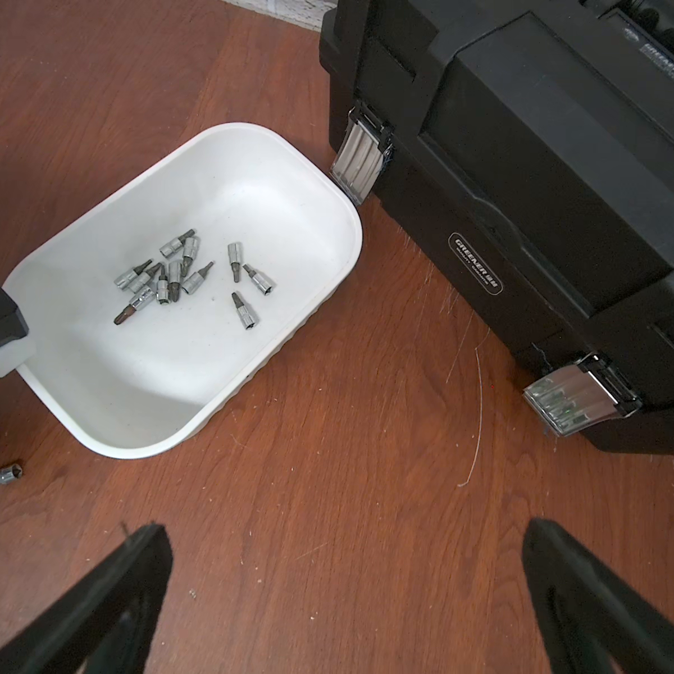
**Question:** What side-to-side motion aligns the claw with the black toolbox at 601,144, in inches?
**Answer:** 5.2 inches right to line up with the black toolbox at 601,144.

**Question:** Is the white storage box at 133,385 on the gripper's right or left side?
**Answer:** It's left for the white storage box at 133,385.

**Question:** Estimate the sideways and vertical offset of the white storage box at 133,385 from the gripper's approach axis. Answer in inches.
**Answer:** The in-plane displacement from the gripper axis to the white storage box at 133,385 amounts to 6.9 inches left and 3.2 inches down.

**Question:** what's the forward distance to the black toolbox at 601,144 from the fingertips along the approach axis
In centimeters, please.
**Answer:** Approximately 16.2 centimeters.

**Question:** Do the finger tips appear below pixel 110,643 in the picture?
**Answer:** No.

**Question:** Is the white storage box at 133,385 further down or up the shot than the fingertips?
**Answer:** In the shot, the white storage box at 133,385 appears further up.

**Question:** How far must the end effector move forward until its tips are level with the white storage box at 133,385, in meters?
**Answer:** 0.188 meters from the fingertips.

